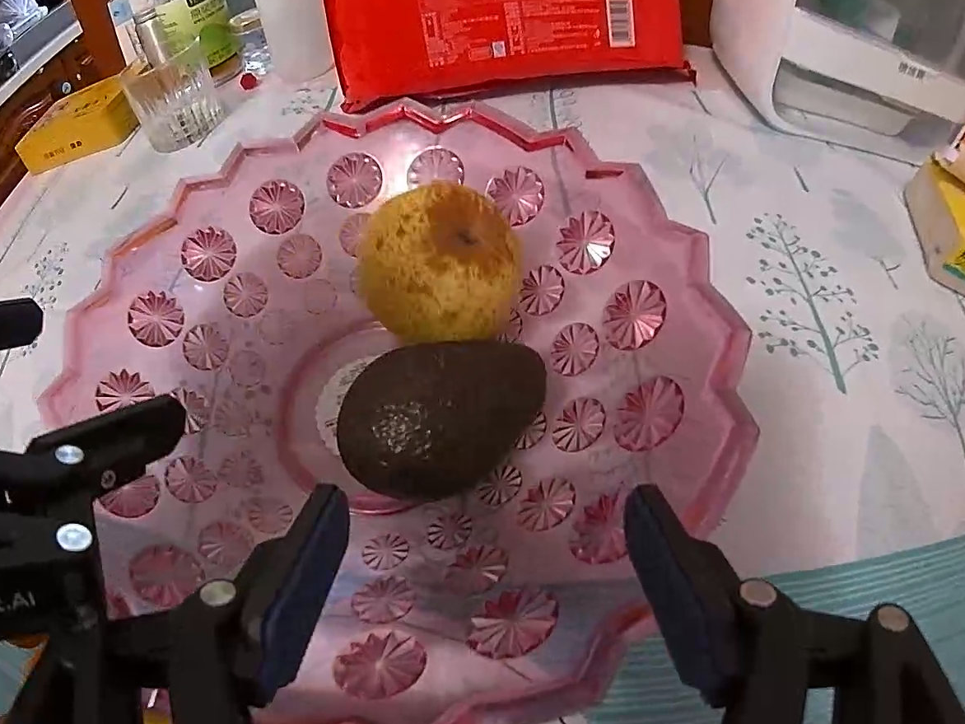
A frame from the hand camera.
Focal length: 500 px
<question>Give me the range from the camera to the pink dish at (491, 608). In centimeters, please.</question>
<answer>Around 14.3 cm.</answer>
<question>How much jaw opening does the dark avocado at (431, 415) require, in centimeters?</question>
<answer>7.1 cm wide.</answer>
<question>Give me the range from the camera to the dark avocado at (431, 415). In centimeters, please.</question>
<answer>It's about 16.3 cm away.</answer>
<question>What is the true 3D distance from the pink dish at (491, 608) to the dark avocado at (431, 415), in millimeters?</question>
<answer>Around 65 mm.</answer>
